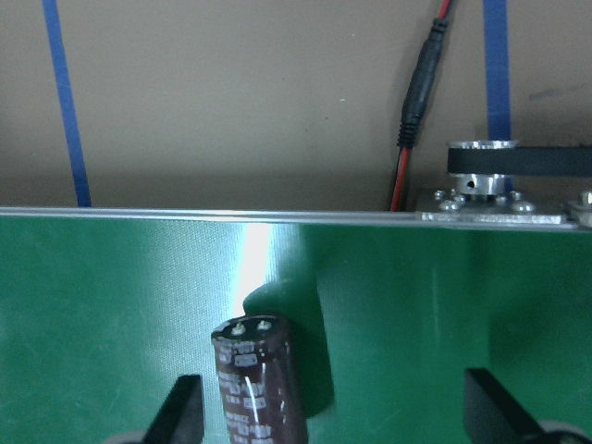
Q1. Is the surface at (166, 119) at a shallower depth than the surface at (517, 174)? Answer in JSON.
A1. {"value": false}

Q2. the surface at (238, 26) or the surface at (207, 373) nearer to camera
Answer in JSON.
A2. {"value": "surface at (207, 373)"}

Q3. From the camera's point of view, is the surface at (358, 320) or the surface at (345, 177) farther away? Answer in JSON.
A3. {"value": "surface at (345, 177)"}

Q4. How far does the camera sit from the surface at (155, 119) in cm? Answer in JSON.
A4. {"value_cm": 24.7}

